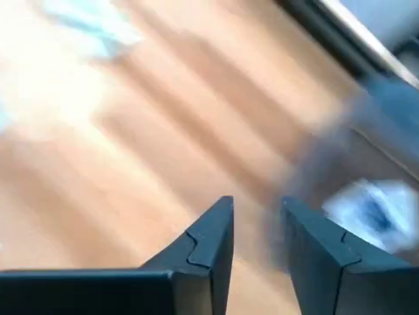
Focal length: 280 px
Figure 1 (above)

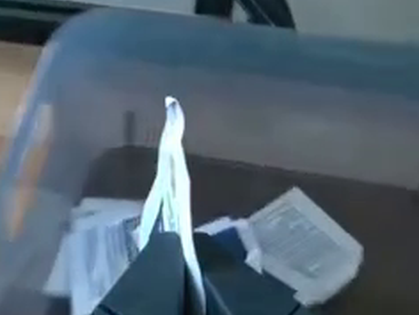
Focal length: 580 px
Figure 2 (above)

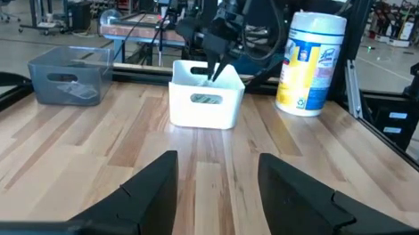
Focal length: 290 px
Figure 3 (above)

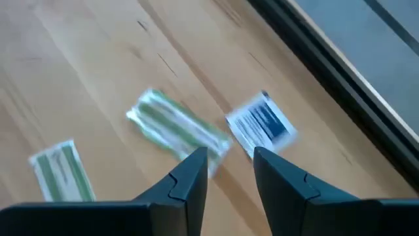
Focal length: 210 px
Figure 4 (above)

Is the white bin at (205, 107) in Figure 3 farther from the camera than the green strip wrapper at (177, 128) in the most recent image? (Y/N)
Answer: Y
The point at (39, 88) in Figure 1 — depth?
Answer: 244 millimetres
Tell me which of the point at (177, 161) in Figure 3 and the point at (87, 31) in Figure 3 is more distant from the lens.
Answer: the point at (87, 31) in Figure 3
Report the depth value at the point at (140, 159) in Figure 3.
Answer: 426 millimetres
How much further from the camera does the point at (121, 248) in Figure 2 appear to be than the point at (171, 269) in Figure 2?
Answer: 157 millimetres
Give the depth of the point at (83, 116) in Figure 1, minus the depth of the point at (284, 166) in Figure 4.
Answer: 161 millimetres
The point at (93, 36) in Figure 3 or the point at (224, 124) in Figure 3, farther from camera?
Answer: the point at (93, 36) in Figure 3
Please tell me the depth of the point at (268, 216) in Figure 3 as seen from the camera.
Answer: 97 millimetres
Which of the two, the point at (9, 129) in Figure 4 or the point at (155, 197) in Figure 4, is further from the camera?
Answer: the point at (9, 129) in Figure 4
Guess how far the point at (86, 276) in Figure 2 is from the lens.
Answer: 237 millimetres
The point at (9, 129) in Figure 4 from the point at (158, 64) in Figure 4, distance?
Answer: 136 millimetres
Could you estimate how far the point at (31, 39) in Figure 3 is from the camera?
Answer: 4413 millimetres
